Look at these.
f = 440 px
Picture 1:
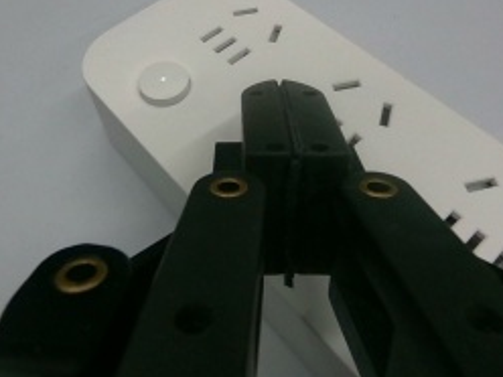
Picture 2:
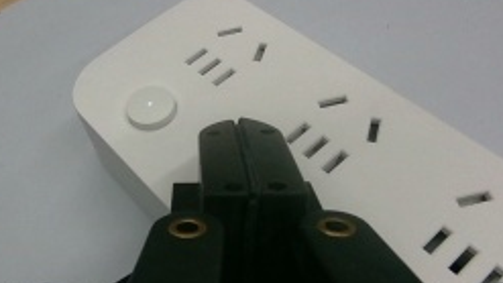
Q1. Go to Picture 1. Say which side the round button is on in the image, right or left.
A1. Left.

